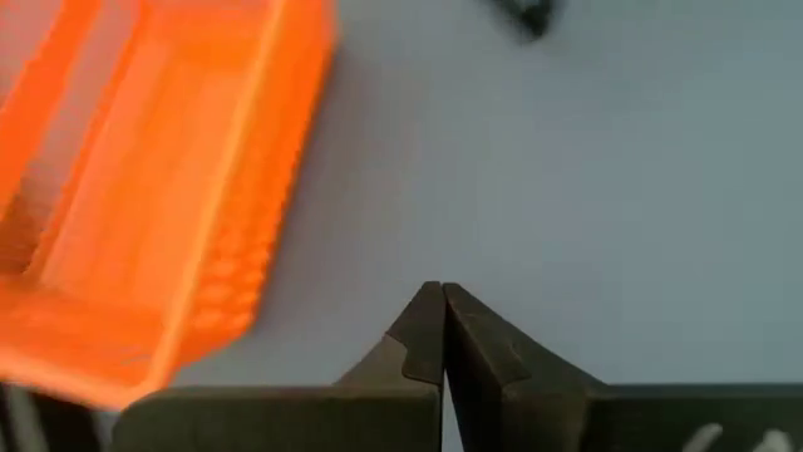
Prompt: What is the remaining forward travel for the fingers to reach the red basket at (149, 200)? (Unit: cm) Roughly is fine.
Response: Around 6cm forward.

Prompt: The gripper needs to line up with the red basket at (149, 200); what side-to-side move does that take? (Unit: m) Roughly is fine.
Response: About 0.11m left, I think.

